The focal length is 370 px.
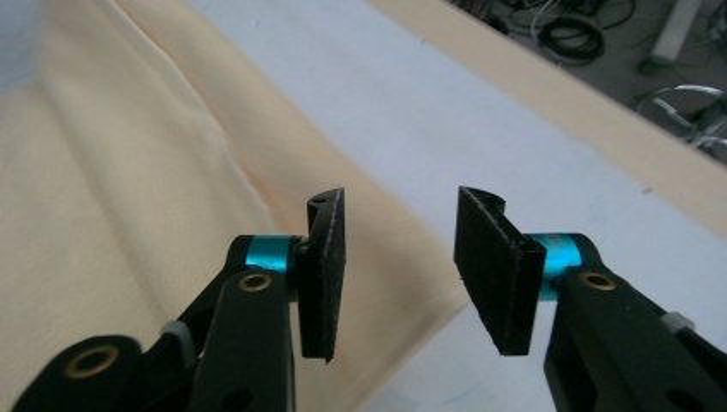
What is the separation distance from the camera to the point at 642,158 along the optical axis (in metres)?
0.253

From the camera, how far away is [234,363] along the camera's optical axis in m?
0.050

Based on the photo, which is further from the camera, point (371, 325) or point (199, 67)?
point (199, 67)

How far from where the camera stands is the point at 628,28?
1.315 meters

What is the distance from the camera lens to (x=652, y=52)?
1.179m

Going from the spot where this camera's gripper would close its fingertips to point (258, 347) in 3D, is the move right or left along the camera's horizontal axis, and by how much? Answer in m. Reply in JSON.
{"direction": "left", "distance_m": 0.024}

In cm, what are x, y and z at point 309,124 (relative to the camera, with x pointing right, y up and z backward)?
(-3.8, 5.8, -26.6)

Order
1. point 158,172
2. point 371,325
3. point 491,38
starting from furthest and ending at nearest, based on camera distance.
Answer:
point 491,38, point 158,172, point 371,325

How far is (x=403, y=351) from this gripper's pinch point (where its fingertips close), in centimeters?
9.2

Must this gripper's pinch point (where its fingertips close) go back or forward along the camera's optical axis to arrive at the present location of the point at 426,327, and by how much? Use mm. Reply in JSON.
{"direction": "forward", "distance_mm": 69}

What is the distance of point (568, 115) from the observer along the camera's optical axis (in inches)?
10.77

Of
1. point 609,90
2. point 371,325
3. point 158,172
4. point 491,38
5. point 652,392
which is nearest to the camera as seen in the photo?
point 652,392

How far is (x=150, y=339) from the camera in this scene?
0.194 metres

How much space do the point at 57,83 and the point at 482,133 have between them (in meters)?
0.330

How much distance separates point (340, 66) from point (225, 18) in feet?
0.413

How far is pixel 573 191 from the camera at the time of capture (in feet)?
0.772

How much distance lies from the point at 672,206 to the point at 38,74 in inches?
18.64

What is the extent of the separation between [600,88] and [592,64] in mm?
111

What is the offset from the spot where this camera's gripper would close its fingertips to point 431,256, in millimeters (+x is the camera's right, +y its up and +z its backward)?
(28, -21, -87)

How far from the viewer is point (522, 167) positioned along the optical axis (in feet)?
0.806

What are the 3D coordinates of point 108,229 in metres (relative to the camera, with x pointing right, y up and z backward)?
(-0.157, -0.015, -0.228)

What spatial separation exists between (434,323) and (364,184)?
9.5 cm

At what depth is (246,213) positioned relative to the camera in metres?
0.224

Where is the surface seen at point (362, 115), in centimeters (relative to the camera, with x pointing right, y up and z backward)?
(0.0, 6.5, -27.0)

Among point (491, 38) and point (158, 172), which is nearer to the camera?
point (158, 172)

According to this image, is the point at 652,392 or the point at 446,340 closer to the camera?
the point at 652,392

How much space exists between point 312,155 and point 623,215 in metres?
0.197
